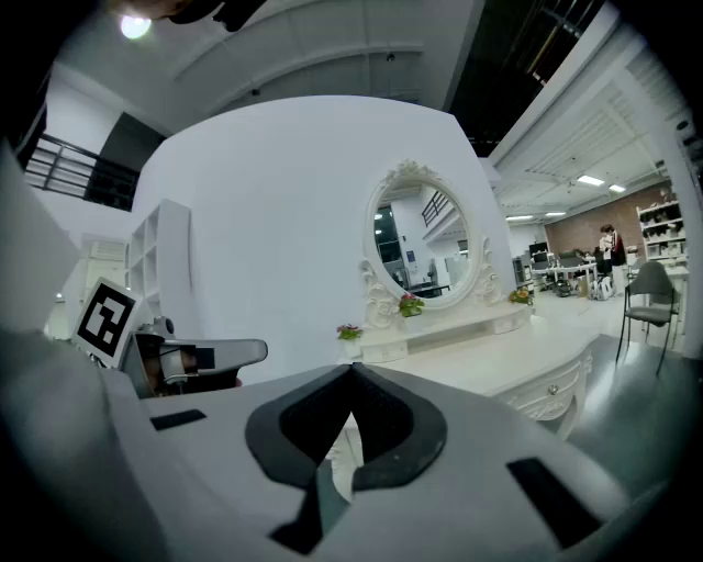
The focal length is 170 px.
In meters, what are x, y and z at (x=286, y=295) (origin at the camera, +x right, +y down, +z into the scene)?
(-0.327, 0.076, 0.781)

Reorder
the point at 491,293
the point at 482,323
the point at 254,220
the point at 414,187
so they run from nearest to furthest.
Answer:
the point at 482,323
the point at 491,293
the point at 414,187
the point at 254,220

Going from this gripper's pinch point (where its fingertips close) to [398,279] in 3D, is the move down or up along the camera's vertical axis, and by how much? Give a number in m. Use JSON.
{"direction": "up", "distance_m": 0.058}

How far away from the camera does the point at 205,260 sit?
0.877 metres

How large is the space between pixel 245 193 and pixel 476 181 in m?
1.302

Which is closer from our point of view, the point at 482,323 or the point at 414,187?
the point at 482,323

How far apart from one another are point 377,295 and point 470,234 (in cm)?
52.4

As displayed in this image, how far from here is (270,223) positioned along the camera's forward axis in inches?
31.78

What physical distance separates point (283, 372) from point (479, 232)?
1174 millimetres

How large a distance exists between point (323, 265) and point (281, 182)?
544 mm

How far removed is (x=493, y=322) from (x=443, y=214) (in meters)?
0.528

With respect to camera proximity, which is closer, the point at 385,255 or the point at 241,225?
the point at 385,255

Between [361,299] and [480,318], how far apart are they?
493mm

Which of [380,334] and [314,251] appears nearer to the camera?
[380,334]

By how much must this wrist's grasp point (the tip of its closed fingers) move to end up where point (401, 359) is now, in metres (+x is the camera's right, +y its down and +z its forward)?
(0.187, 0.239, 0.459)

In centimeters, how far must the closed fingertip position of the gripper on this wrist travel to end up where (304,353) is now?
75.0

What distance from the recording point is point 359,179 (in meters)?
0.748

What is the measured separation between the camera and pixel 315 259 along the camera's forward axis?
768 millimetres

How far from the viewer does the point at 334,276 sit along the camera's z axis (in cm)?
75.5

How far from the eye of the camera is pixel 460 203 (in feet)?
2.156

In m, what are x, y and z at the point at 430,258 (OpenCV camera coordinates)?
(0.353, -0.101, 0.715)

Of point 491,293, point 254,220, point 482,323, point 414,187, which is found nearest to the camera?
point 482,323

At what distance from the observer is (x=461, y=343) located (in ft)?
1.846

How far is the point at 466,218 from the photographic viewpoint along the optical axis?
0.664m

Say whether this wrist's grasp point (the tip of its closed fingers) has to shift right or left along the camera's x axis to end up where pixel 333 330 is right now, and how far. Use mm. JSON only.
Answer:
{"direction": "left", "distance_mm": 82}

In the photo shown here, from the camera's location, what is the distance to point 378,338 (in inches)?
23.78

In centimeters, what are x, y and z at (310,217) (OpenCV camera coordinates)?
(-20.9, -30.9, 77.6)
